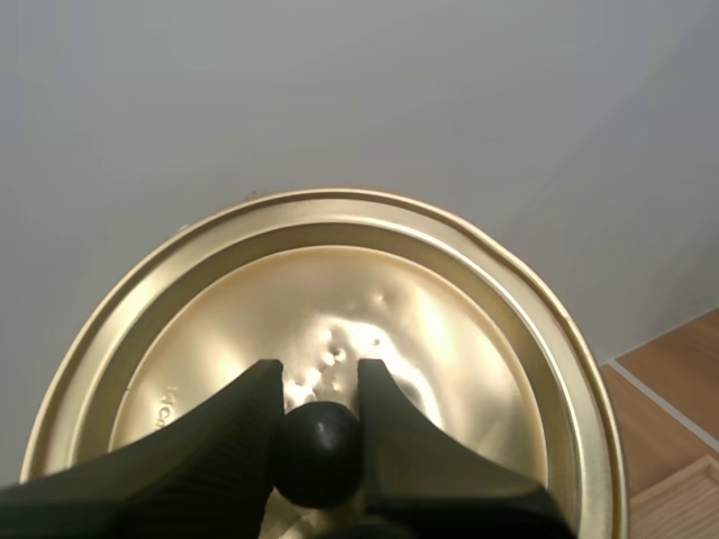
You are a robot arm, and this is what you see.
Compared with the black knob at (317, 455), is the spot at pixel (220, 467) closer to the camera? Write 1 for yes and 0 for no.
1

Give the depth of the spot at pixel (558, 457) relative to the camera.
approx. 13 centimeters

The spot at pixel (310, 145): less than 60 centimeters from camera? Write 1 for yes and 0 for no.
1

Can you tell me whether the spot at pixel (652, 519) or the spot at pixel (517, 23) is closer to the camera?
the spot at pixel (517, 23)

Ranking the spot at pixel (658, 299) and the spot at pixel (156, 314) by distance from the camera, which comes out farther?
the spot at pixel (658, 299)

